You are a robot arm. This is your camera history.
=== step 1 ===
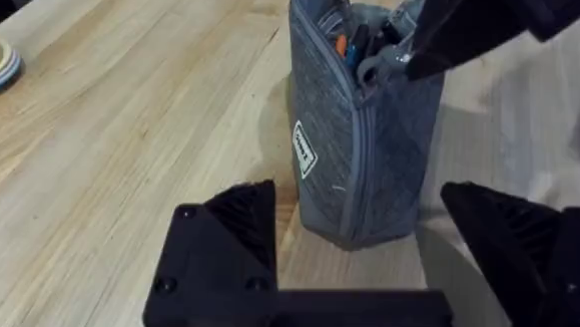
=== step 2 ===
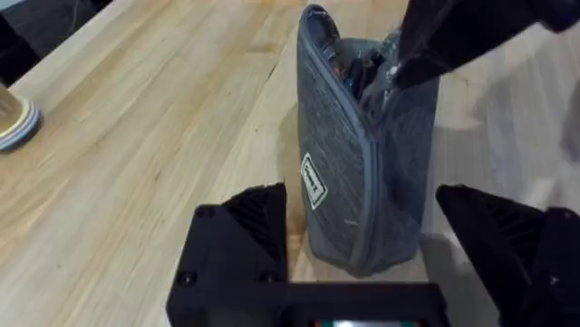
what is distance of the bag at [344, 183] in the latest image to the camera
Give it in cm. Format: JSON {"result_cm": 20.5}
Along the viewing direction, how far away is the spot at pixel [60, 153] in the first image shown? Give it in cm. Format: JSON {"result_cm": 29.9}
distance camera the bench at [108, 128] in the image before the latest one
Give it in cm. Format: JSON {"result_cm": 31.5}
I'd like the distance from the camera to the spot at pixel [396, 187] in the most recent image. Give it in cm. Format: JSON {"result_cm": 19.9}
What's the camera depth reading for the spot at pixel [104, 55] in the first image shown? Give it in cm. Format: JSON {"result_cm": 37.7}
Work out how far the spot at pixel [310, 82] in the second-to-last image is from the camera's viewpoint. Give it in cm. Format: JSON {"result_cm": 20.7}
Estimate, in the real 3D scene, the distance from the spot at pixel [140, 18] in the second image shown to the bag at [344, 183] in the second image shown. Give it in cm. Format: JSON {"result_cm": 44.6}
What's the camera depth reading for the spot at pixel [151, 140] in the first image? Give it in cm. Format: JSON {"result_cm": 30.7}
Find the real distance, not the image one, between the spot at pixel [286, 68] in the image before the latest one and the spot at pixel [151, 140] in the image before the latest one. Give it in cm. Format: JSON {"result_cm": 14.6}
